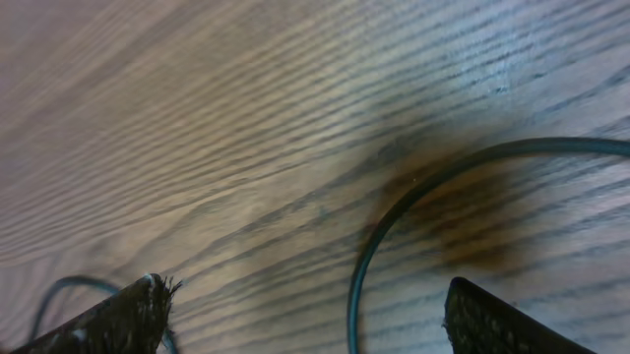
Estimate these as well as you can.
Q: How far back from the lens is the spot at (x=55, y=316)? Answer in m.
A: approx. 0.213 m
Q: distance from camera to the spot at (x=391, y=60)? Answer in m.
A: approx. 0.116 m
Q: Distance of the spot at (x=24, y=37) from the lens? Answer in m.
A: approx. 0.201 m
